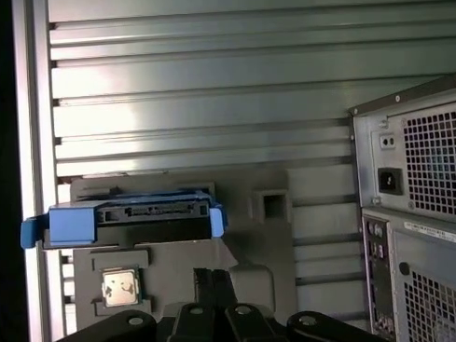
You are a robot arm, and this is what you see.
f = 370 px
With the fixture plate seen at [262, 243] as the goal, is the required motion of the disk to the left or to the right in the image? -> right
In terms of the image's left and right, which way does the processor chip go to reach the fixture plate seen at [262, 243]? -> right
Is the processor chip less broad than 0.05 m? Yes or no? -> yes
In the image, does the processor chip appear up or down from the disk? -> down
To end up at the processor chip, does the disk have to move farther from the camera or closer to it? -> farther
The fixture plate seen at [262, 243] is the target. Does the disk need to go farther from the camera or closer to it to reach it? Answer with one word. -> farther
